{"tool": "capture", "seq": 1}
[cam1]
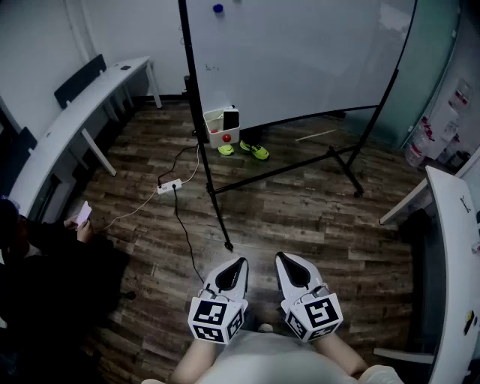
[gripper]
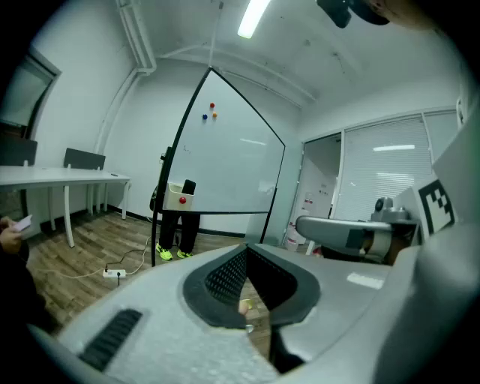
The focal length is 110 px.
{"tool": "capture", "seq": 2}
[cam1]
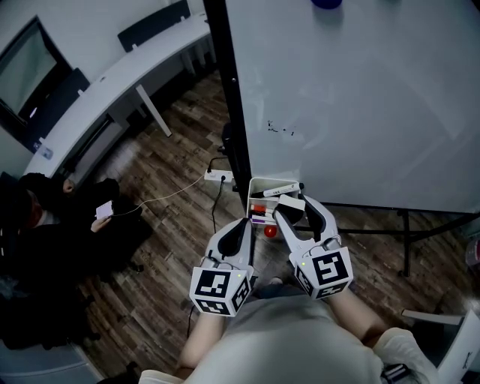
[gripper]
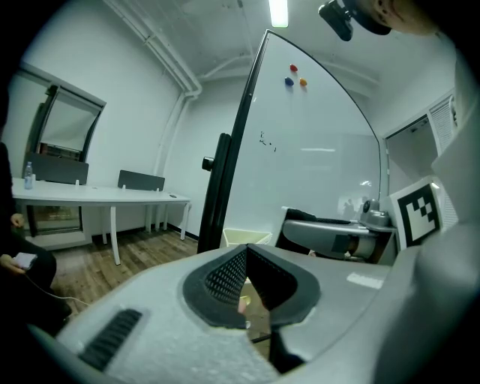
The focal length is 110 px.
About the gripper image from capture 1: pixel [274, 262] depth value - 7.6 cm
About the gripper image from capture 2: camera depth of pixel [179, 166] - 187.9 cm
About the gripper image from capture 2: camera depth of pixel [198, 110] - 183.1 cm
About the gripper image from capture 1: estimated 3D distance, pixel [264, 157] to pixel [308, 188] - 191.5 cm
